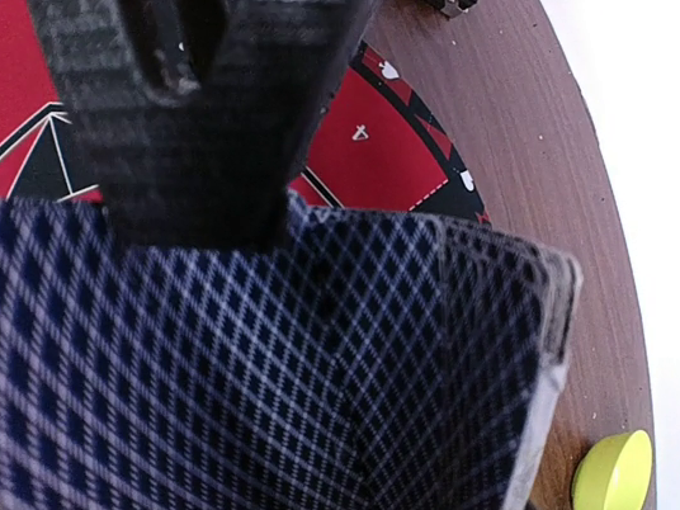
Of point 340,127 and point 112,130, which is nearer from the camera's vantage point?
point 112,130

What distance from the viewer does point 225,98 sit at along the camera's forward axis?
34 millimetres

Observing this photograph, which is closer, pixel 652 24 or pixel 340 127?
pixel 340 127

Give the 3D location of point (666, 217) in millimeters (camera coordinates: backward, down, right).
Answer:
(-393, -38, 373)

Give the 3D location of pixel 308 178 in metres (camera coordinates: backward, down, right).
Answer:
(-0.230, -0.041, -0.017)

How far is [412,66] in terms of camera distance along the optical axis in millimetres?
287

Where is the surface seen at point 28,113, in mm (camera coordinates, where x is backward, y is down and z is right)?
(-159, -64, -148)

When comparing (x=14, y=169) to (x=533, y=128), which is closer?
(x=14, y=169)

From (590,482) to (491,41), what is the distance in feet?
1.349

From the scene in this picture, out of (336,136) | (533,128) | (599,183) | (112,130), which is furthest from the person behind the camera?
(599,183)

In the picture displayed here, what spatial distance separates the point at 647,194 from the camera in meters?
0.405

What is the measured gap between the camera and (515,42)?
14.50 inches

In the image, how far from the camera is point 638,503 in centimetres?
31.5

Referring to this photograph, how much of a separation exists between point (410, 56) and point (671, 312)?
0.431m

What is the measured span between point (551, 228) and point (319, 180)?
9.02 inches

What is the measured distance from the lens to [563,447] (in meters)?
0.327

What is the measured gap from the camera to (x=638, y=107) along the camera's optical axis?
0.382 meters

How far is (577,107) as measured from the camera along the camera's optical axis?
0.416 m

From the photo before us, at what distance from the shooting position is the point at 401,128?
26.9cm

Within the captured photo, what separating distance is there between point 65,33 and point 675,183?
528mm

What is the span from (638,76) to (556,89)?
10.7 cm

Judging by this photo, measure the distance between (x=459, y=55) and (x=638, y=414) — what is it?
0.465 metres

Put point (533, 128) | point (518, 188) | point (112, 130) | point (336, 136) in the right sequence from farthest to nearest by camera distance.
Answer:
1. point (533, 128)
2. point (518, 188)
3. point (336, 136)
4. point (112, 130)
